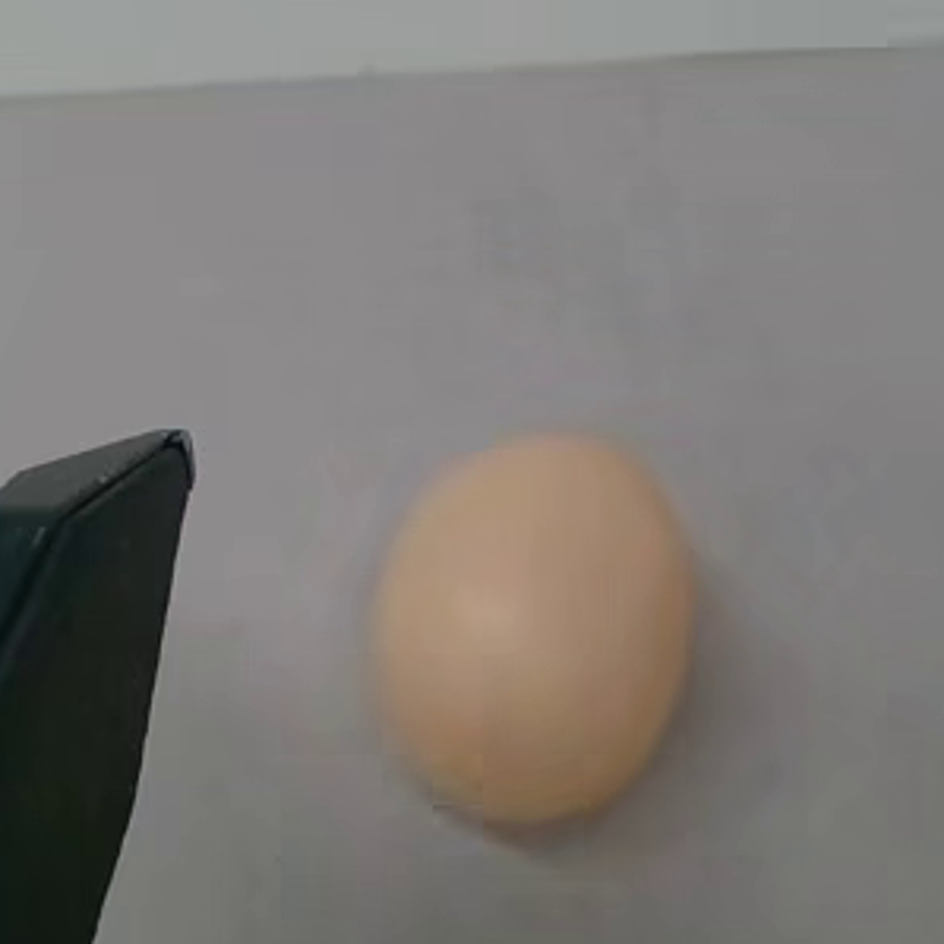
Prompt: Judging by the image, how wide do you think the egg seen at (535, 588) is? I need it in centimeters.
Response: about 3.6 centimeters

